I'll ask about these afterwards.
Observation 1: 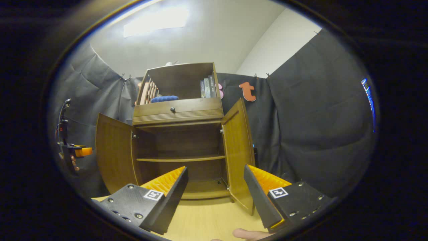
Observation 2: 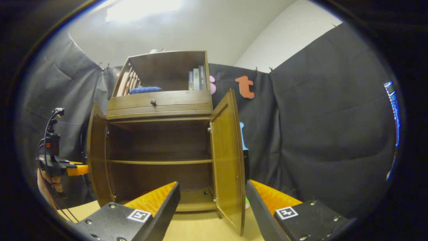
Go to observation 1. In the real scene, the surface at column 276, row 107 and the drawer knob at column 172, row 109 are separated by 4 feet, point to point.
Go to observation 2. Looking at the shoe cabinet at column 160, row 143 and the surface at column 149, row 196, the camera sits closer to the surface at column 149, row 196.
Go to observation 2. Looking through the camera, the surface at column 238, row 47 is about 7 feet away.
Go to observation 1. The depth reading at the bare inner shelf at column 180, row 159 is 2 feet.
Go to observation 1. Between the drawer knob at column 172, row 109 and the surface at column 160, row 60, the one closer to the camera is the drawer knob at column 172, row 109.
